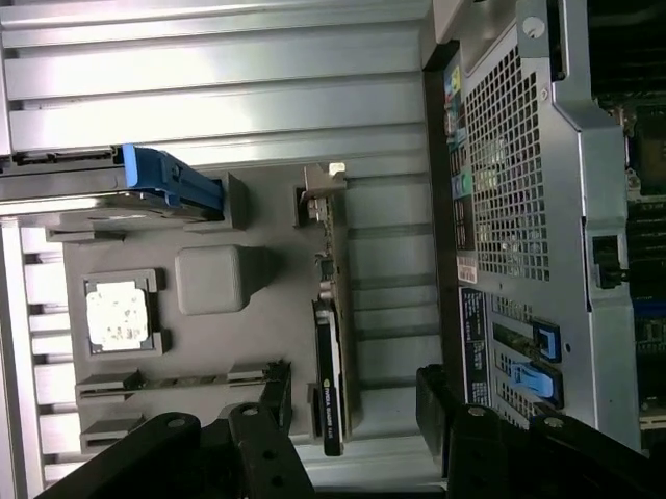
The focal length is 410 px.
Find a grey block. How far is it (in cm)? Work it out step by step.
Location: (219, 278)
Endpoints: (221, 245), (226, 312)
Size in pixels = √((226 − 221)² + (312 − 245)²) = 67 px
Real size ≈ 2.8 cm
Distance from the camera = focal length × real size ÷ size in pixels = 410 × 2.8 ÷ 67 = 17.1 cm
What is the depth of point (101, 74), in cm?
31.6
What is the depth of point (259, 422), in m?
0.097
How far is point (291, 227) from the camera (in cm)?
31.3
